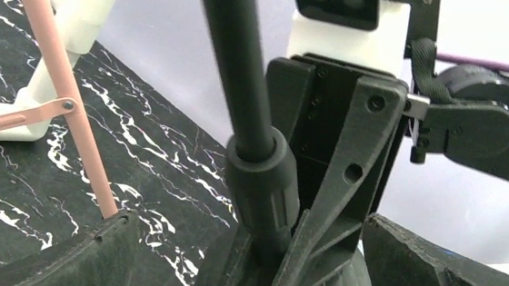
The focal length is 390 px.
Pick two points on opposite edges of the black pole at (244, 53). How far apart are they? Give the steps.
True span ≈ 1.0 cm
Opposite edges: (216, 59), (261, 50)
Apparent span = sqrt((261 - 216)^2 + (59 - 50)^2) = 46 px
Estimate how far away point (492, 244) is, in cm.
61.1
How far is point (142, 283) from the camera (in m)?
0.351
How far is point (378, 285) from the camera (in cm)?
12.9
